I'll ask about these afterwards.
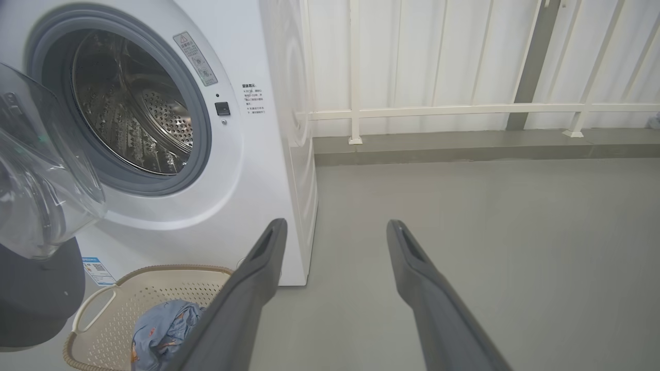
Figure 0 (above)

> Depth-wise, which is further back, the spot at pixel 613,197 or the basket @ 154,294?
The spot at pixel 613,197 sits farther back.
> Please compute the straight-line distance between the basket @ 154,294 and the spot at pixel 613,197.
The distance is about 1.539 m.
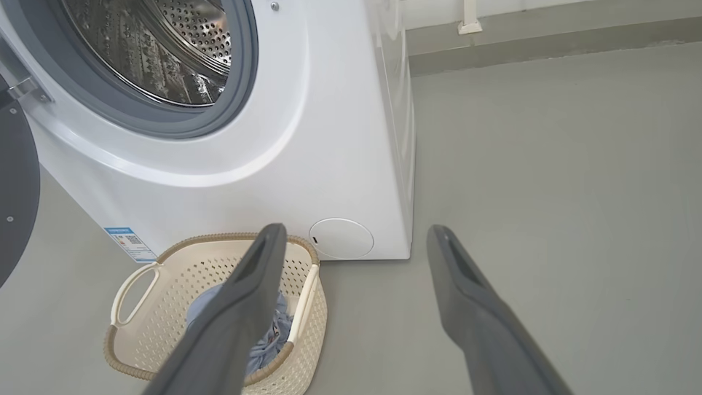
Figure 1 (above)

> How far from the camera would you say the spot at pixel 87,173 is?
Depth: 0.590 m.
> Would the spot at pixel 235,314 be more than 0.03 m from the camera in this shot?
yes
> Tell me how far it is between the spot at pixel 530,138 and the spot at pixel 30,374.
Best guess: 1.123 m.
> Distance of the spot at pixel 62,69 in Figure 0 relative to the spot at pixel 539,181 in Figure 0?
About 1.497 m, straight-line.
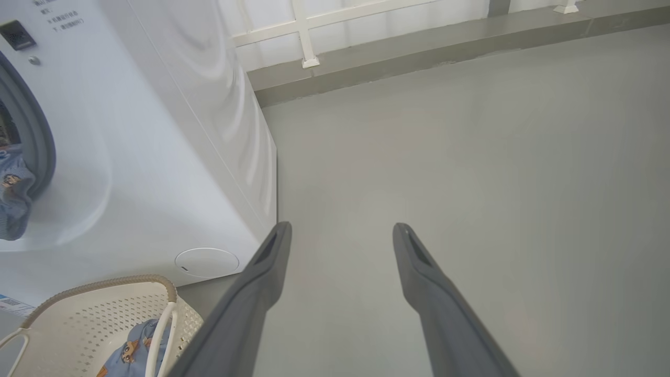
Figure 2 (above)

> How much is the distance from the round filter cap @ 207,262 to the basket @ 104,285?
Somewhere around 0.164 m.
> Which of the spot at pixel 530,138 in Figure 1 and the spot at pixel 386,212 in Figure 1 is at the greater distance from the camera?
Farther: the spot at pixel 530,138 in Figure 1
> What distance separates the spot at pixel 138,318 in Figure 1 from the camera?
Somewhere near 0.533 m.
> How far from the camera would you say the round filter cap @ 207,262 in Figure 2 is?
0.479 m from the camera.
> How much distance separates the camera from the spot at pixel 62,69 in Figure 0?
I'd say 0.456 m.
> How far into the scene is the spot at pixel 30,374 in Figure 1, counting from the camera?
0.634 m.
